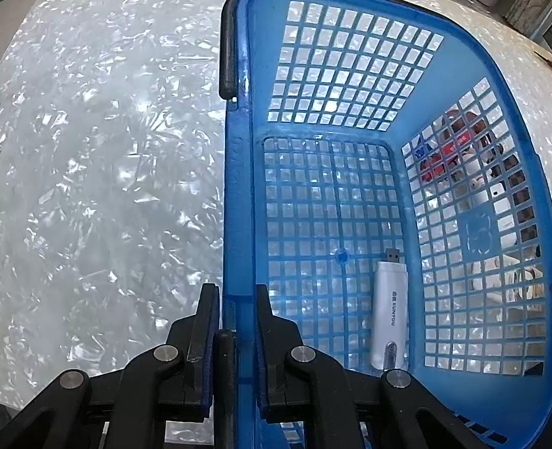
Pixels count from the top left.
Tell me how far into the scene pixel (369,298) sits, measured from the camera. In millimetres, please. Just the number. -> 227
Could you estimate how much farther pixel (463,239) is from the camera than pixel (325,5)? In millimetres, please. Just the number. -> 58
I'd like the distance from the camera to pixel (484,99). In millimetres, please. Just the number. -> 163
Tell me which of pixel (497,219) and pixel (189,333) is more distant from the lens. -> pixel (497,219)
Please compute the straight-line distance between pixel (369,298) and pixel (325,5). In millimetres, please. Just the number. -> 200
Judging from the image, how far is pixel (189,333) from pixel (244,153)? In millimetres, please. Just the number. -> 60
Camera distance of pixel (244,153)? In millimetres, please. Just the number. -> 102
